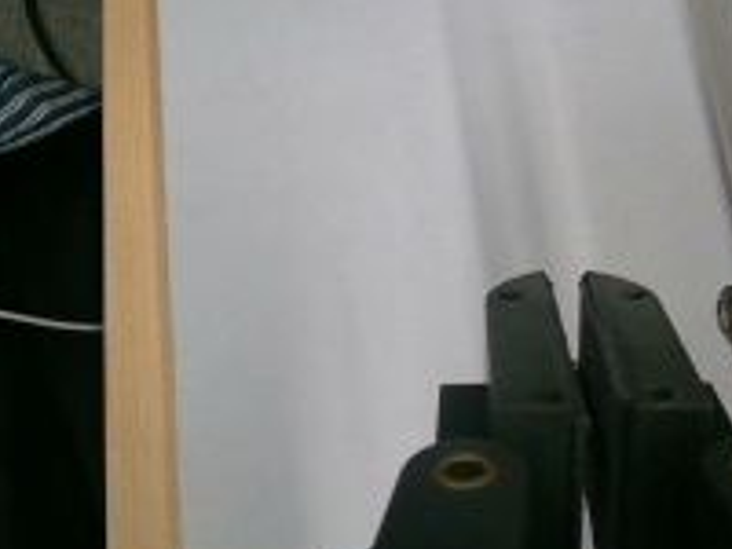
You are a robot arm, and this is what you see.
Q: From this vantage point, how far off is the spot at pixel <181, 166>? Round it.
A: about 24 cm
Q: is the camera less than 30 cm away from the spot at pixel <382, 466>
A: yes
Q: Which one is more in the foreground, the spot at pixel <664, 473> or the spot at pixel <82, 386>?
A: the spot at pixel <664, 473>
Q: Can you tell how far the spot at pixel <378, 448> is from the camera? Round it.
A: about 21 cm
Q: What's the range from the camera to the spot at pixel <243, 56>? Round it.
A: about 25 cm
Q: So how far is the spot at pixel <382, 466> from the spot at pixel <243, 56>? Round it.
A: about 13 cm
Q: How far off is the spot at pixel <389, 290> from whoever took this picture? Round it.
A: about 22 cm
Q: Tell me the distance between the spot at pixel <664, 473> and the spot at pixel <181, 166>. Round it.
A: about 19 cm
